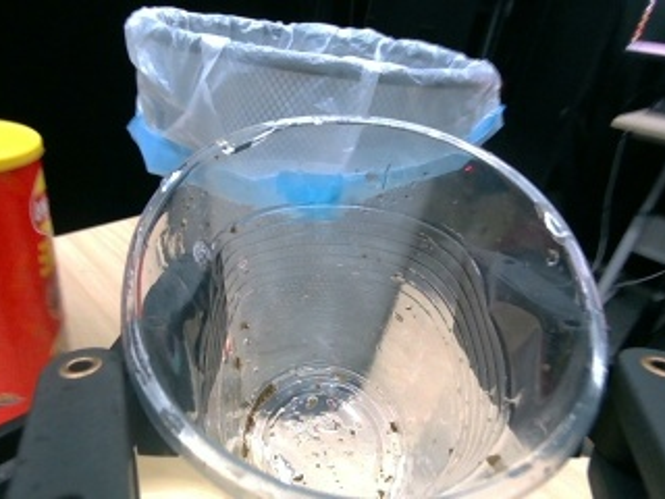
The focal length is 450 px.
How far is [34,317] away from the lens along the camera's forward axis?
26.2 cm

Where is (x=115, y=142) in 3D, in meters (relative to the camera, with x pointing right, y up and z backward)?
(-0.607, 0.299, -1.219)

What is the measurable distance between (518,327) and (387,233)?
59 millimetres

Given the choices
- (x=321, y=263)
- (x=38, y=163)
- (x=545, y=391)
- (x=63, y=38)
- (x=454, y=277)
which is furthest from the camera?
(x=63, y=38)

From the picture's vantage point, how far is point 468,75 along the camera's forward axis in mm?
247

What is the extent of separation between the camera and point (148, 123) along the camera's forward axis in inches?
10.31

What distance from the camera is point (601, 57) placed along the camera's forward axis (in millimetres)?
1431

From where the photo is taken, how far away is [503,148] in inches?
75.99

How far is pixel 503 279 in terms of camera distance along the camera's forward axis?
0.364 ft

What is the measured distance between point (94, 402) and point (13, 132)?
0.822 ft

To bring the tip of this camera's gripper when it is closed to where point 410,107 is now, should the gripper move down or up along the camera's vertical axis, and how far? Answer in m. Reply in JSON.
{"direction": "up", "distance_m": 0.079}

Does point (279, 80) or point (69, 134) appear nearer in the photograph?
point (279, 80)

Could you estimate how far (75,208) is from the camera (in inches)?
47.99

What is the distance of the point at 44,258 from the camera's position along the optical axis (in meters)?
0.259

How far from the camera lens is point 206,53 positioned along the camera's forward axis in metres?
0.216

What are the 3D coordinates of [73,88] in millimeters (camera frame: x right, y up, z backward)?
(-652, 406, -1088)

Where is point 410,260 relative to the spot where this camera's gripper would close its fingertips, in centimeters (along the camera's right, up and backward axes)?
(2.5, 0.3, -3.8)

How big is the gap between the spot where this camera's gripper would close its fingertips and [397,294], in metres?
0.053

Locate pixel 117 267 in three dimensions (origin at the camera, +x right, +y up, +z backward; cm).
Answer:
(-24.7, -2.0, -50.1)

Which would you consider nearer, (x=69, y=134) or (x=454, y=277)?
(x=454, y=277)

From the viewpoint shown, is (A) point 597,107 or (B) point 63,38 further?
(A) point 597,107

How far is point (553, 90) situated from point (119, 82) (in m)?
1.409

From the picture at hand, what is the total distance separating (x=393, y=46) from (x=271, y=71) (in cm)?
21.6

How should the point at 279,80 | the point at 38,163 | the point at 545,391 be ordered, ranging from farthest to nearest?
1. the point at 38,163
2. the point at 279,80
3. the point at 545,391

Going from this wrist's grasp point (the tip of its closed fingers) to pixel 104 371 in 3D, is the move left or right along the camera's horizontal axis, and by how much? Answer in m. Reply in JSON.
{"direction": "left", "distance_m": 0.034}

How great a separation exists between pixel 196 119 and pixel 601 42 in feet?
5.169

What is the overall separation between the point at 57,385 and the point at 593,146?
211.8cm
